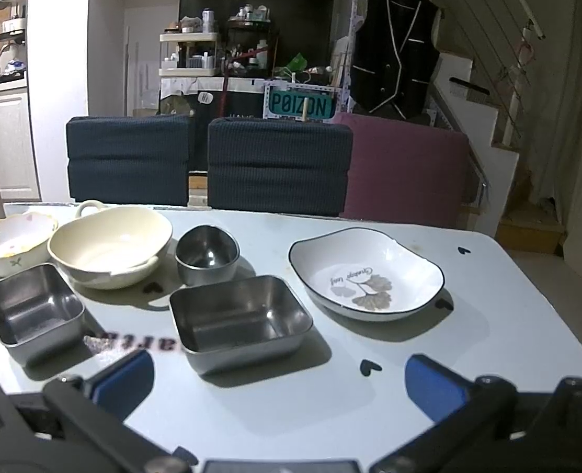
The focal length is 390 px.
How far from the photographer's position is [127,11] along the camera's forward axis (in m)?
2.138

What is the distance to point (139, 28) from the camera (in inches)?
86.88

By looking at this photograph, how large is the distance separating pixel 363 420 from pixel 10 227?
1.958ft

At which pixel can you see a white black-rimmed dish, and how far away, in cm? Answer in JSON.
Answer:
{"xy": [365, 272], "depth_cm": 52.7}

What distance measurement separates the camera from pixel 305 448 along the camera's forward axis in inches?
10.91

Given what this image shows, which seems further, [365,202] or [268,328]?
[365,202]

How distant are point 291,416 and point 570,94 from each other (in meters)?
3.020

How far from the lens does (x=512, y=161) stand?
2.146 metres

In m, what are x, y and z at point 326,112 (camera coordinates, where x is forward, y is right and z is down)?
(2.056, 0.196, -0.682)

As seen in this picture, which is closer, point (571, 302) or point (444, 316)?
point (444, 316)

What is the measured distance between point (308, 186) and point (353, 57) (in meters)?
1.163

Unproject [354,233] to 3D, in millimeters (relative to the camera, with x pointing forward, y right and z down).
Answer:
(562, 92, -5)

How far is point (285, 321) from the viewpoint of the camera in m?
0.405

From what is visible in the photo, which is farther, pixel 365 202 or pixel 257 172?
pixel 365 202

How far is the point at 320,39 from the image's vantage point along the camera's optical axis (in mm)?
2207

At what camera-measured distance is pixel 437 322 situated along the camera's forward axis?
1.442 ft

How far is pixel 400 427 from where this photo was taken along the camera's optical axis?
0.301 meters

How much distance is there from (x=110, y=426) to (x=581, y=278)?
3.018 m
